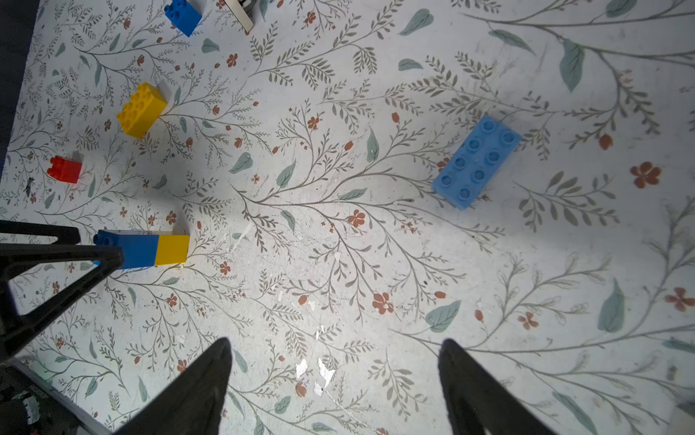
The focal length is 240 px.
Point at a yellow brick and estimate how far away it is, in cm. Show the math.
Pixel: (141, 110)
Endpoints: (125, 132), (157, 89)
Apparent span = sqrt((157 - 125)^2 + (132 - 89)^2) = 54 px
Real span: about 7.0 cm
Depth = focal length * real span / apparent span = 240 * 7.0 / 54 = 31.1 cm
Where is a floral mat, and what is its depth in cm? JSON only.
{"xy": [156, 301], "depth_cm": 30.8}
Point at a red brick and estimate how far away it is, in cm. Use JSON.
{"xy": [64, 170], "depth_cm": 36.4}
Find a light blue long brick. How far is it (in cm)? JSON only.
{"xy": [475, 162], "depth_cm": 19.0}
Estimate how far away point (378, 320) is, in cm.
22.1
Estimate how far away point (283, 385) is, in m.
0.24
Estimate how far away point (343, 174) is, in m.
0.24
